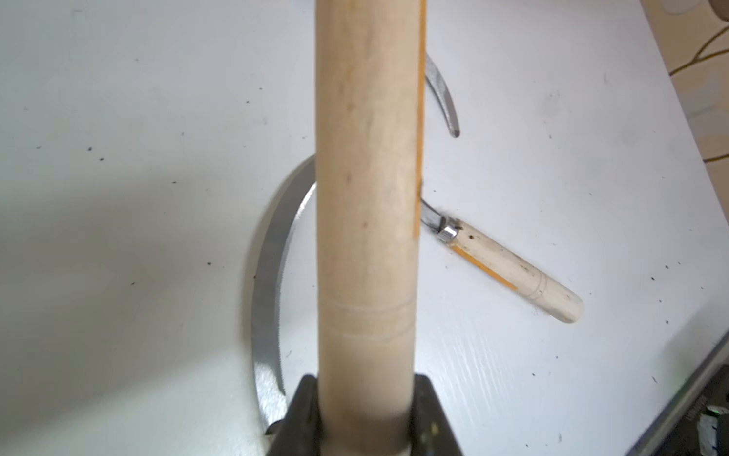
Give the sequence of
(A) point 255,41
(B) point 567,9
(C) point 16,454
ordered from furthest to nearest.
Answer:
(B) point 567,9 → (A) point 255,41 → (C) point 16,454

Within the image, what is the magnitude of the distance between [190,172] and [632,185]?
1.438 feet

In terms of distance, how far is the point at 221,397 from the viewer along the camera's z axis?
0.563 ft

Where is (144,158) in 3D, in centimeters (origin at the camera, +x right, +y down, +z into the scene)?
(-11.6, -3.5, 17.2)

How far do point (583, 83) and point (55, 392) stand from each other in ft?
1.599

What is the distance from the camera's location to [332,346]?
68 mm

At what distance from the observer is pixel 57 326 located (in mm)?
149

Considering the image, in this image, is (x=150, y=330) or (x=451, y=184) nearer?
(x=150, y=330)

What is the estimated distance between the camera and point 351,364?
0.221 ft

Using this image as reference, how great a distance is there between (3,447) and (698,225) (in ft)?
2.099

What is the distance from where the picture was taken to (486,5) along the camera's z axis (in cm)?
31.1

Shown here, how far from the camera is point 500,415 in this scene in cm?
24.1

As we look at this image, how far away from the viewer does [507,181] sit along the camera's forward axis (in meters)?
0.281

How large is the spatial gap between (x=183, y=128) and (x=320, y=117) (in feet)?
0.514

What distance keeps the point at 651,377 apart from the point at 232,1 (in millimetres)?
466

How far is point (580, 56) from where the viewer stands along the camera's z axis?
1.199 ft

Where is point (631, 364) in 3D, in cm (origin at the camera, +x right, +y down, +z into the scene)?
(24.9, 11.8, 31.2)

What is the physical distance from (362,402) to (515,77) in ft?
1.086

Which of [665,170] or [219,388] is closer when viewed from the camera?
[219,388]

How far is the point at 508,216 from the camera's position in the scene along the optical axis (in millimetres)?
275

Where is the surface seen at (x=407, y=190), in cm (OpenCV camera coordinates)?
(0.8, -0.7, 6.2)

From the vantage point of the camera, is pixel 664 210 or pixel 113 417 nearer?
pixel 113 417

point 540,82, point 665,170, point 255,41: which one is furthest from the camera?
point 665,170
